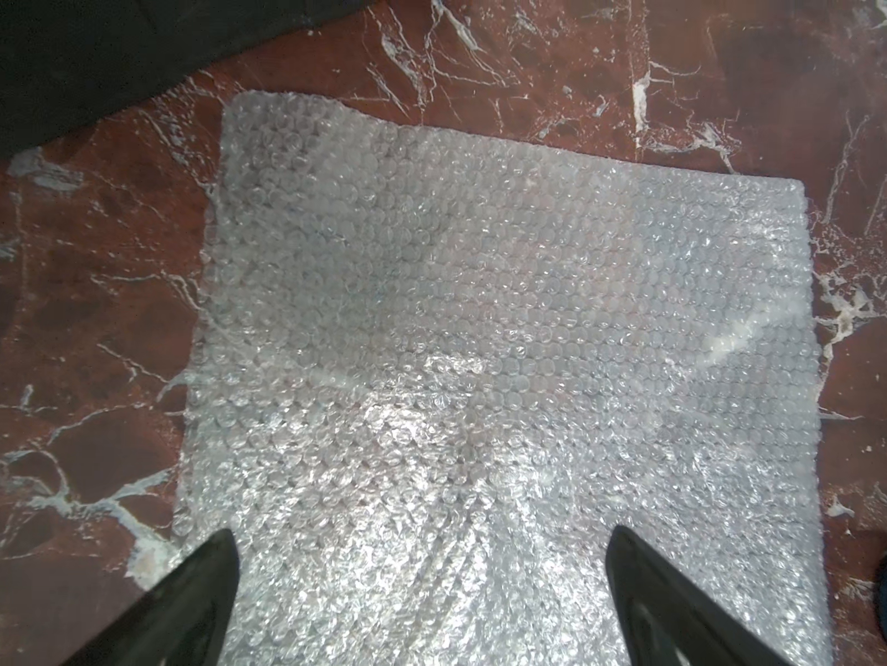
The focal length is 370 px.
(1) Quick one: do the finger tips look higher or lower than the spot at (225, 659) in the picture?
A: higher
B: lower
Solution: A
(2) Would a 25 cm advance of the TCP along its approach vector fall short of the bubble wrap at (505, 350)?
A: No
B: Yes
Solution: A
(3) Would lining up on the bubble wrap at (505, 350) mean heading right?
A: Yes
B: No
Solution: A
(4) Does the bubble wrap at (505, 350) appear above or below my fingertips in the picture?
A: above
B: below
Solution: A
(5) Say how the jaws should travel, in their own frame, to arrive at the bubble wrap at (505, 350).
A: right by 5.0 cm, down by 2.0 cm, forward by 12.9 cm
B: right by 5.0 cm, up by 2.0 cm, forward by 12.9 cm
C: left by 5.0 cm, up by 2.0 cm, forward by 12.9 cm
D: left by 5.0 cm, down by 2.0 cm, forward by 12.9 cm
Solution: A
